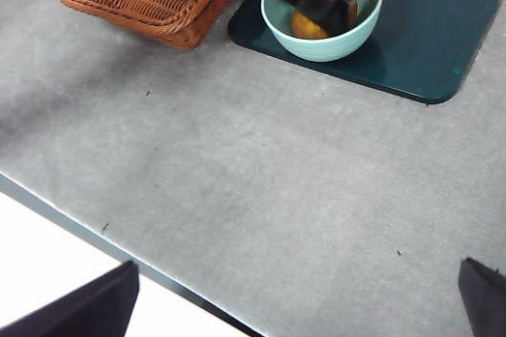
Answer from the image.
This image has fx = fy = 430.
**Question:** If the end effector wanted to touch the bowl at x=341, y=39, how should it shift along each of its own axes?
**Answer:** 0.038 m right; 0.039 m up; 0.305 m forward

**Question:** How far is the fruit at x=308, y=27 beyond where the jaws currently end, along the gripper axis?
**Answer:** 0.347 m

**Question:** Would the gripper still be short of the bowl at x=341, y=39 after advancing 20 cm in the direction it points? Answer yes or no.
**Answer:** Yes

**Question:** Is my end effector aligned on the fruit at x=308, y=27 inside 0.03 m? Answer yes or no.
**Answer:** No

